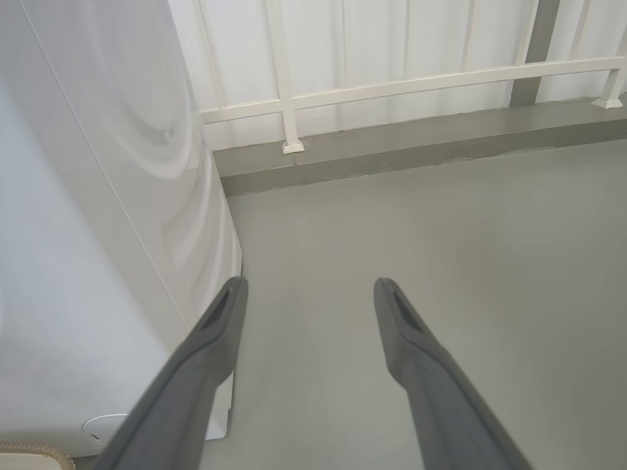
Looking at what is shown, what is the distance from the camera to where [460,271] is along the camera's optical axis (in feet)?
2.232

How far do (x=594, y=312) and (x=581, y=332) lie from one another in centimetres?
6.2

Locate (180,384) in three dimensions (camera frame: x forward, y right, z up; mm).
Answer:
(65, -29, -32)

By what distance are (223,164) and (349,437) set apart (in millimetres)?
936

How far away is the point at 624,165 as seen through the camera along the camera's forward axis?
96.9cm

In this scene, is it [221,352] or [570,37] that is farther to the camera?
[570,37]

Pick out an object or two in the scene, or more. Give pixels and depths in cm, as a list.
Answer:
- white railing (406,85): 109.1 cm
- low kerb (471,137): 108.3 cm

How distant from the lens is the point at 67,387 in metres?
0.308

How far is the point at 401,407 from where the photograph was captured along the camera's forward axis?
0.460 m

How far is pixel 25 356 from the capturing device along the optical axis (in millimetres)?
275

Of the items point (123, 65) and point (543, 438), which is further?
point (543, 438)

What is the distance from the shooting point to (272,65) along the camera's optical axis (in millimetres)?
1040

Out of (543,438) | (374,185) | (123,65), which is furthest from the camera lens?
(374,185)

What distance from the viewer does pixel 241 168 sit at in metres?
1.071

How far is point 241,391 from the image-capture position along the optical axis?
0.501m

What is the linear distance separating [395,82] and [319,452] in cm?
106.7

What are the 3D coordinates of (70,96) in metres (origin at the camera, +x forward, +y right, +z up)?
(0.216, -0.166, 0.095)

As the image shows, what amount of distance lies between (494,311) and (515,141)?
0.746m
